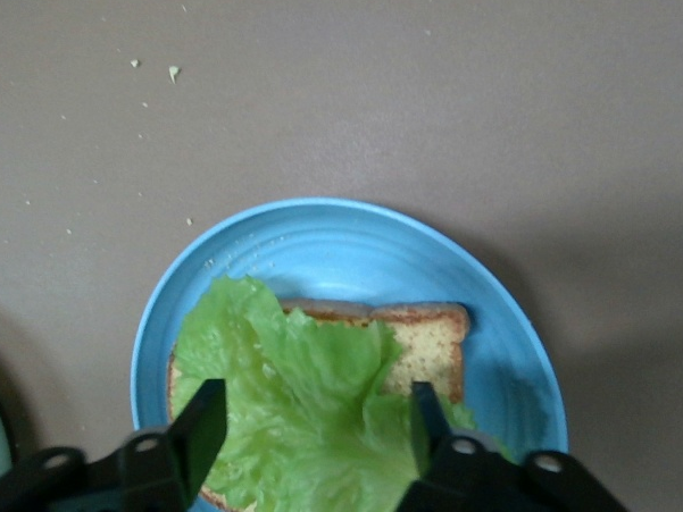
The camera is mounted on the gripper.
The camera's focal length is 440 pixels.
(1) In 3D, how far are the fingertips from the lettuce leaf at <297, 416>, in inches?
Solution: 0.8 inches
